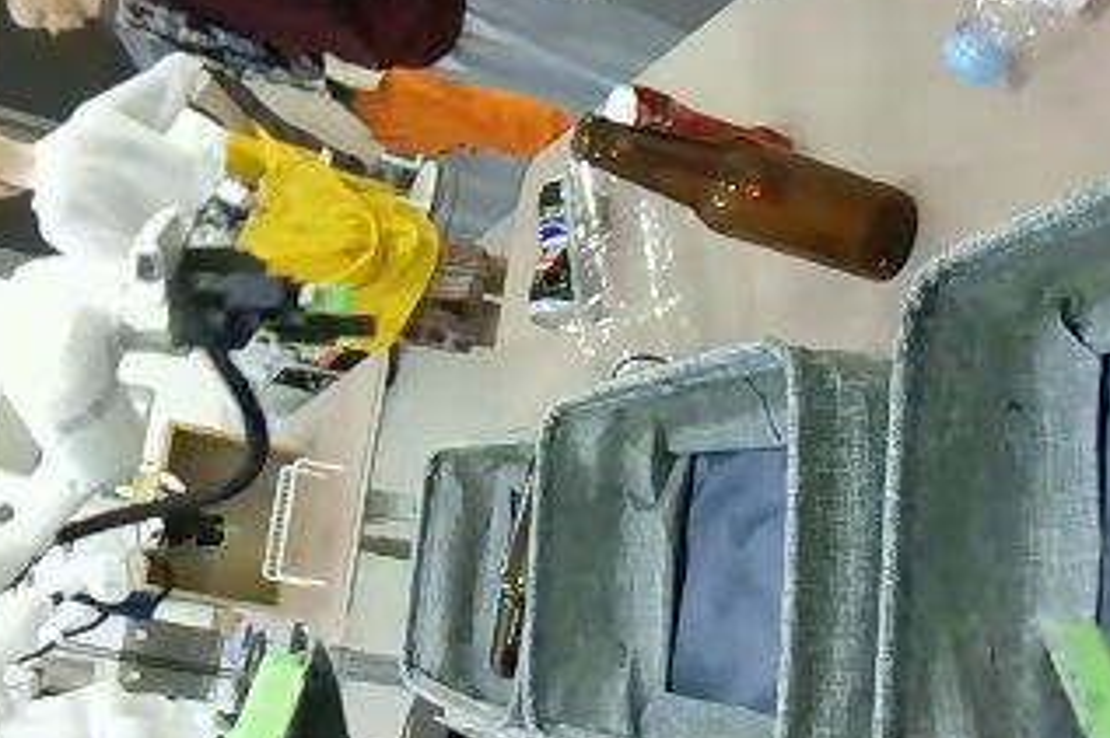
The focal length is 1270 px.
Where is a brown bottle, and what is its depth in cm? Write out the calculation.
Location: (768, 197)
Edges: (572, 138), (911, 239)
Apparent size = √((911 − 572)² + (239 − 138)²) = 354 px
True size ≈ 19.4 cm
Distance = focal length × true size ÷ apparent size = 1270 × 19.4 ÷ 354 = 69.6 cm
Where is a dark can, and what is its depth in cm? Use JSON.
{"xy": [551, 274], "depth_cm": 120.7}
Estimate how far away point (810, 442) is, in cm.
57.6
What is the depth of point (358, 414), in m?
2.521
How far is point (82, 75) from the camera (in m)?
6.003
